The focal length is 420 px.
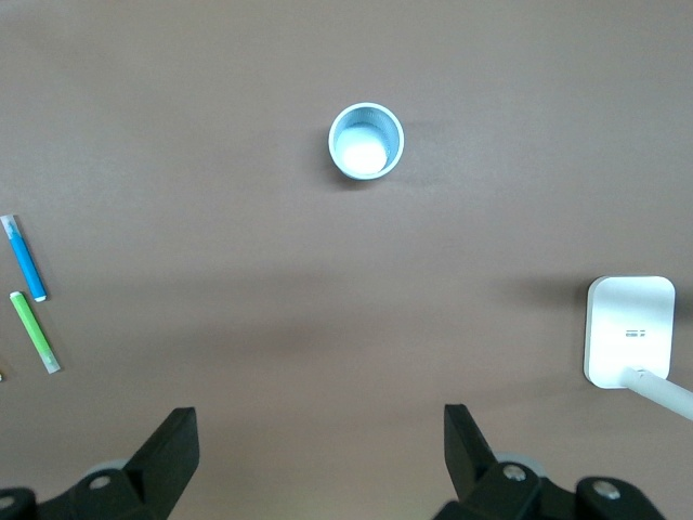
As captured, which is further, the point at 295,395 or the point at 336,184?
the point at 295,395

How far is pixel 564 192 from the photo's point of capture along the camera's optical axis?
597 mm

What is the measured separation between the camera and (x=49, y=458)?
25.89 inches

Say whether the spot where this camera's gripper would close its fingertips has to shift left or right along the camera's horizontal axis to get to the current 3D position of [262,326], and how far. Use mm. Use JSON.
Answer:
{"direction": "left", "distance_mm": 119}

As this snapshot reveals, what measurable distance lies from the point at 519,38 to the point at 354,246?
0.365 meters

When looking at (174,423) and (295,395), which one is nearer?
(174,423)

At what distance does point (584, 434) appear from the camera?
0.644 m

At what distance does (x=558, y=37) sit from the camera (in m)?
0.570

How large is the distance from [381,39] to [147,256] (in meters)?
0.455

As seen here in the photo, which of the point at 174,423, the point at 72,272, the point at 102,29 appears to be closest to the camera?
the point at 174,423

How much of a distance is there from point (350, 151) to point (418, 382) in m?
0.358

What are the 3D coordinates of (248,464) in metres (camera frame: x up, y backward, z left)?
(-0.319, -0.656, 0.159)

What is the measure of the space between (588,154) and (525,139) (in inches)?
3.65

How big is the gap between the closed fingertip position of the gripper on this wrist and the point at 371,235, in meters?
0.457

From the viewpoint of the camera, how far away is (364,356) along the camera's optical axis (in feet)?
2.071

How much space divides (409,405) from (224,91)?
1.752ft

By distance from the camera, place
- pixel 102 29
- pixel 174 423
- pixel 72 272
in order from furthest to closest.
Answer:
pixel 72 272 > pixel 102 29 > pixel 174 423

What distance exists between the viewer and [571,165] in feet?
1.943

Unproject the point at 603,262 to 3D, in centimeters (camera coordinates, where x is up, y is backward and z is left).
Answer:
(-0.1, -60.9, -37.3)

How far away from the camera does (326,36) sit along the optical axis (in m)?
0.573

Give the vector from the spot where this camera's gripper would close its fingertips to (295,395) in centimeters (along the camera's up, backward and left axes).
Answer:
(-14.6, -47.6, 7.2)

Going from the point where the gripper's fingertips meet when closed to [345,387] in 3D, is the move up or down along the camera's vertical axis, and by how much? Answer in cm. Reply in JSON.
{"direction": "down", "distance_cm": 13.1}

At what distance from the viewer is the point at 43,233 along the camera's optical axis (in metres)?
0.612

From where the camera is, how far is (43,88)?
587mm

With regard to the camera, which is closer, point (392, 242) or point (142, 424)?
point (392, 242)

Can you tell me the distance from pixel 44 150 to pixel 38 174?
3.7cm

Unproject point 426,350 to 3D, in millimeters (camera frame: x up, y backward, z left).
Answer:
(-133, -629, -115)
